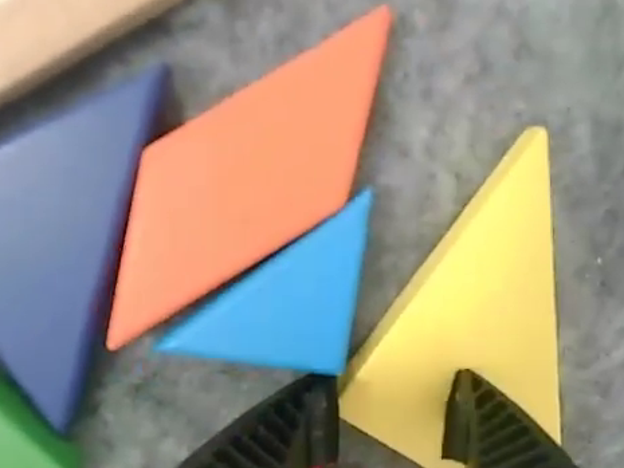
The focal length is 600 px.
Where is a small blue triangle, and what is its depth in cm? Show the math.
Location: (278, 303)
Endpoints: (260, 265), (338, 374)
Span in the image = √((338 − 260)² + (374 − 265)²) = 134 px
Real span ≈ 2.6 cm
Distance from the camera = focal length × real span ÷ span in the image = 600 × 2.6 ÷ 134 = 11.6 cm
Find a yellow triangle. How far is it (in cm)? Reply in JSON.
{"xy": [479, 294], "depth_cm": 12.3}
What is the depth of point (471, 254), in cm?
12.0
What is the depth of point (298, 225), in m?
0.11
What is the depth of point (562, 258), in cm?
13.1
